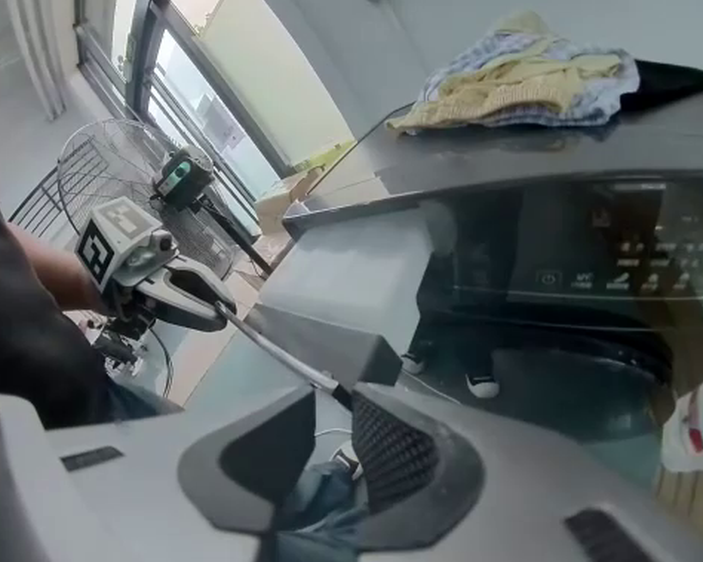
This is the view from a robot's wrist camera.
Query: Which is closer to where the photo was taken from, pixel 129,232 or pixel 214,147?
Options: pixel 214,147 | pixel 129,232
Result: pixel 129,232
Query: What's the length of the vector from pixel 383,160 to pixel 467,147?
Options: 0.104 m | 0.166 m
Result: 0.104 m
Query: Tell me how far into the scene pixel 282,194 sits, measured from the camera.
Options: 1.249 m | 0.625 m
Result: 1.249 m
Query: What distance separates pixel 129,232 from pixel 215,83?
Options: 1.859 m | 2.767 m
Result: 1.859 m
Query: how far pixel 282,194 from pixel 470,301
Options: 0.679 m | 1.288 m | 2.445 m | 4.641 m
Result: 1.288 m
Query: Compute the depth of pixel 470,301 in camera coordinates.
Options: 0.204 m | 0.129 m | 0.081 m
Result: 0.204 m
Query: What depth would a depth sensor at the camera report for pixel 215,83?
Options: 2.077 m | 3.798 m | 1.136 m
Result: 1.136 m
